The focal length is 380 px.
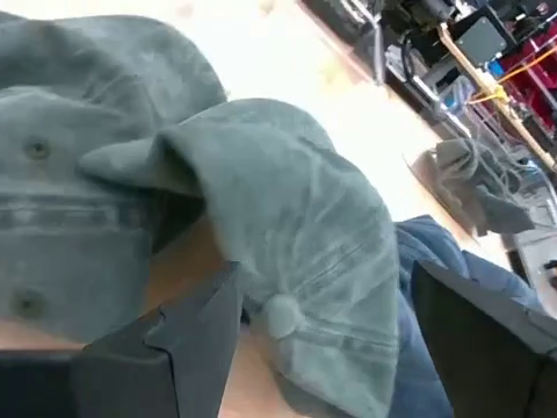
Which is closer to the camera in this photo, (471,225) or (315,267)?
(315,267)

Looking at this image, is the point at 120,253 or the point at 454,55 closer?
the point at 120,253

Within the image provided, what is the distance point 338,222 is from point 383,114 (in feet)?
1.555

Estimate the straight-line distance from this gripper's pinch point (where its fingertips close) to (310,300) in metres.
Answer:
0.047

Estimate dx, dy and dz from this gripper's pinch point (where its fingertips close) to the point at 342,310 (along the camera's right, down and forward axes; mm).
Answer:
(15, 26, 56)

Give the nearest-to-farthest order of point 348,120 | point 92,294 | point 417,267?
point 417,267
point 92,294
point 348,120

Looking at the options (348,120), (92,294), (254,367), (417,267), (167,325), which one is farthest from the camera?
(348,120)

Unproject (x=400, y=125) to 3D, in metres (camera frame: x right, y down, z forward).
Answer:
(0.202, -0.137, 0.608)

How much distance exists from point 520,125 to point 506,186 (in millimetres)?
2144

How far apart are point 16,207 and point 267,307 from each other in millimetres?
98

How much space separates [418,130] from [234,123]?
58.0cm

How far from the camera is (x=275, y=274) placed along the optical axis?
5.64 inches

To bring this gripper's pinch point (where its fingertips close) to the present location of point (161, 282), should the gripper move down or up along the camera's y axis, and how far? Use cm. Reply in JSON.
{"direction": "down", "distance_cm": 2.3}

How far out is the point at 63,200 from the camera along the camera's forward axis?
0.467ft

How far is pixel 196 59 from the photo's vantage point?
10.08 inches

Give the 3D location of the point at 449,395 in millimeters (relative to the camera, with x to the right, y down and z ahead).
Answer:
(39, 43, 84)

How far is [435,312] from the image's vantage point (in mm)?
88

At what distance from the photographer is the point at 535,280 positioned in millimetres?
3326

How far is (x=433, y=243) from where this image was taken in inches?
12.56

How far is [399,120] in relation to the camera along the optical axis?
2.022ft

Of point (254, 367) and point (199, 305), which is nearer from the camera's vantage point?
point (199, 305)

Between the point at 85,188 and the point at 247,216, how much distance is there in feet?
0.220

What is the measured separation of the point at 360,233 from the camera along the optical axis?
16.2 cm

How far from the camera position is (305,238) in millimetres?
149

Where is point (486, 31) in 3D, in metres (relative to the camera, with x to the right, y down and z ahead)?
(1.147, -0.974, 2.002)

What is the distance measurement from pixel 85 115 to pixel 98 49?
0.045 metres

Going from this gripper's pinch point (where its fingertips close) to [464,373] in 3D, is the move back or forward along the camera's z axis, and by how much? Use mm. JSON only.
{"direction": "back", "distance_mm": 33}
